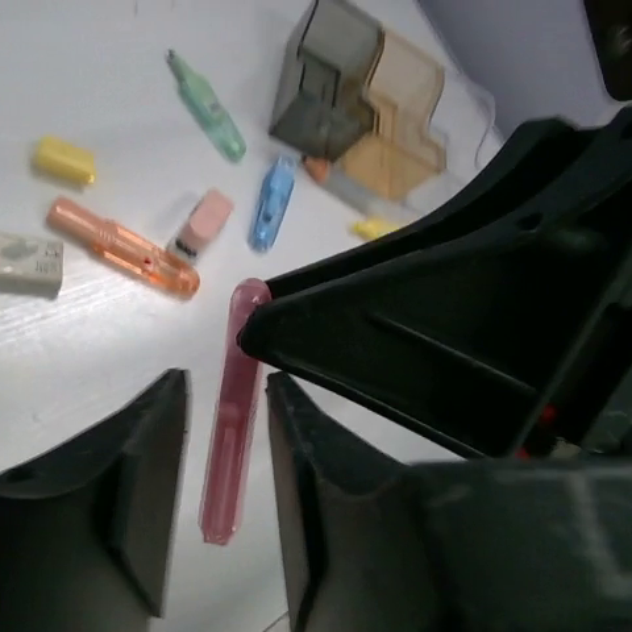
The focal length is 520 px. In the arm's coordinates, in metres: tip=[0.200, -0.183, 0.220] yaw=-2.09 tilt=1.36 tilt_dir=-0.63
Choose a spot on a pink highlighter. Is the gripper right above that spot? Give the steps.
Pink highlighter: at (224, 486)
Going straight down, the gripper lands at: (216, 385)
Offset right in the picture ≈ 0.010 m
Offset up in the picture ≈ -0.026 m
Picture right, in the arm's axes = (cos(yaw), sin(yaw)) = (cos(-2.09), sin(-2.09)) = (-0.496, -0.868)
Picture up, in the arm's axes = (-sin(yaw), cos(yaw)) = (0.868, -0.496)
Move = offset right × picture right + offset up × picture up = 0.010 × (-0.496, -0.868) + (-0.026) × (0.868, -0.496) = (-0.028, 0.004) m
New position = tip + move = (0.200, -0.183) + (-0.028, 0.004) = (0.172, -0.179) m
Length of the move = √((-0.028)² + 0.004²) = 0.028 m
Lined up (within 0.02 m)? 0.028 ≥ 0.02, so no
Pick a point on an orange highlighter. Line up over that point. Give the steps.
Orange highlighter: at (116, 244)
Going straight down, the gripper lands at: (216, 385)
Offset right in the picture ≈ -0.002 m
Offset up in the picture ≈ 0.160 m
Picture right, in the arm's axes = (cos(yaw), sin(yaw)) = (cos(-2.09), sin(-2.09)) = (-0.496, -0.868)
Picture up, in the arm's axes = (-sin(yaw), cos(yaw)) = (0.868, -0.496)
Move = offset right × picture right + offset up × picture up = -0.002 × (-0.496, -0.868) + 0.160 × (0.868, -0.496) = (0.140, -0.078) m
New position = tip + move = (0.200, -0.183) + (0.140, -0.078) = (0.340, -0.261) m
Length of the move = √(0.140² + (-0.078)²) = 0.160 m
Lined up before moving (within 0.02 m)? 0.160 ≥ 0.02, so no
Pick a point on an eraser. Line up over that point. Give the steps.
Eraser: at (20, 263)
Going straight down, the gripper lands at: (216, 385)
Offset right in the picture ≈ -0.061 m
Offset up in the picture ≈ 0.127 m
Picture right, in the arm's axes = (cos(yaw), sin(yaw)) = (cos(-2.09), sin(-2.09)) = (-0.496, -0.868)
Picture up, in the arm's axes = (-sin(yaw), cos(yaw)) = (0.868, -0.496)
Move = offset right × picture right + offset up × picture up = -0.061 × (-0.496, -0.868) + 0.127 × (0.868, -0.496) = (0.140, -0.010) m
New position = tip + move = (0.200, -0.183) + (0.140, -0.010) = (0.340, -0.193) m
Length of the move = √(0.140² + (-0.010)²) = 0.140 m
Lined up before moving (within 0.02 m)? 0.140 ≥ 0.02, so no
